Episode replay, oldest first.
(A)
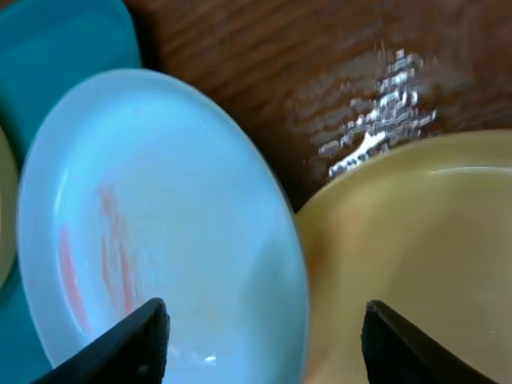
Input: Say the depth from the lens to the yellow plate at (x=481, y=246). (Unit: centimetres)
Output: approx. 13.8 centimetres
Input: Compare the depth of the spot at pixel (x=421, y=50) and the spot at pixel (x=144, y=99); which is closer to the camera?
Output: the spot at pixel (x=421, y=50)
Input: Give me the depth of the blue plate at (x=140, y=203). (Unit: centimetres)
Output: approx. 18.7 centimetres
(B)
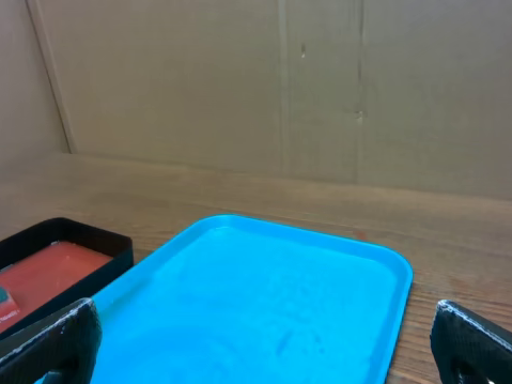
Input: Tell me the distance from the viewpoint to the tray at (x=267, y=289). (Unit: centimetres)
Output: approx. 38.2 centimetres
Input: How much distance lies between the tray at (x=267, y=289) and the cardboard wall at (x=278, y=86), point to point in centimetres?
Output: approx. 37.6 centimetres
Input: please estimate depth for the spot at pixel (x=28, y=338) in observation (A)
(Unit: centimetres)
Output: approx. 24.0 centimetres
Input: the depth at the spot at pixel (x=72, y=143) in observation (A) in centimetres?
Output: approx. 19.2 centimetres
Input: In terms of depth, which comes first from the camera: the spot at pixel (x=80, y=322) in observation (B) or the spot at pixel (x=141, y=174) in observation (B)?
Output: the spot at pixel (x=80, y=322) in observation (B)
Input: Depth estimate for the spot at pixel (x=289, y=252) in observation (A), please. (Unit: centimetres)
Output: approx. 14.9 centimetres
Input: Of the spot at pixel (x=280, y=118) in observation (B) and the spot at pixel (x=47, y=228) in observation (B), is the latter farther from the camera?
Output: no
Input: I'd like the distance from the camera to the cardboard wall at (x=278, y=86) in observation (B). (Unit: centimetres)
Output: approx. 61.4 centimetres
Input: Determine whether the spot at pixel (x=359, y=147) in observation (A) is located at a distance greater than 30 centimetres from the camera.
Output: no
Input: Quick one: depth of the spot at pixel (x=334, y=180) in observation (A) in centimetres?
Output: approx. 14.9 centimetres
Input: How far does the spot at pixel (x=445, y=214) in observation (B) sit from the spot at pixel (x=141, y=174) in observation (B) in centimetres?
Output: approx. 59.9 centimetres
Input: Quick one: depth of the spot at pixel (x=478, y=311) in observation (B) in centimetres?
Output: approx. 32.1 centimetres
